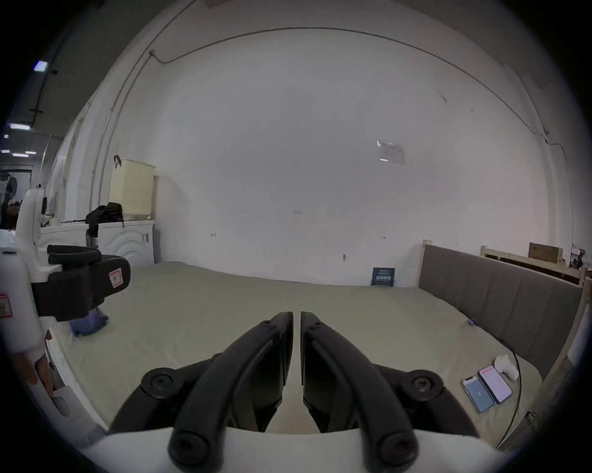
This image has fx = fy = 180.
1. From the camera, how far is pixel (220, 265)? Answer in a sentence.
In this image, the depth of pixel (220, 265) is roughly 125.4 cm.
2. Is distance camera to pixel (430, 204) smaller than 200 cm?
yes
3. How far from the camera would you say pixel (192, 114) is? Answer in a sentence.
The range from the camera to pixel (192, 114) is 118.2 cm.
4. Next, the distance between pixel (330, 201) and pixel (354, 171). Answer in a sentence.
Measured point to point, pixel (330, 201) and pixel (354, 171) are 27.4 cm apart.
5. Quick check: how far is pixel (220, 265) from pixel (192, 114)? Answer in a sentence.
As the crow flies, pixel (220, 265) to pixel (192, 114) is 141.4 cm.
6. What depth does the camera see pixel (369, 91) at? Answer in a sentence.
The distance from the camera to pixel (369, 91) comes out to 103.8 cm.
